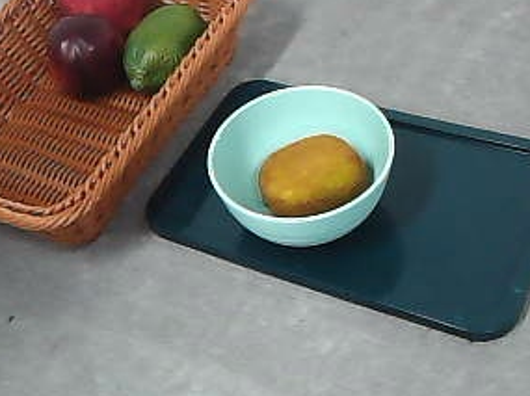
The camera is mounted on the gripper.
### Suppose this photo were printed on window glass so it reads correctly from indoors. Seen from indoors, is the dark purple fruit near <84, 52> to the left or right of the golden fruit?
left

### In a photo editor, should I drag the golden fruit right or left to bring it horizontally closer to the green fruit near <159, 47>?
left

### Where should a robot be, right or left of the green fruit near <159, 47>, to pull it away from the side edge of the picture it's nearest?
right

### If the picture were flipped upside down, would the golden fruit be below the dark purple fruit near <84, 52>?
no

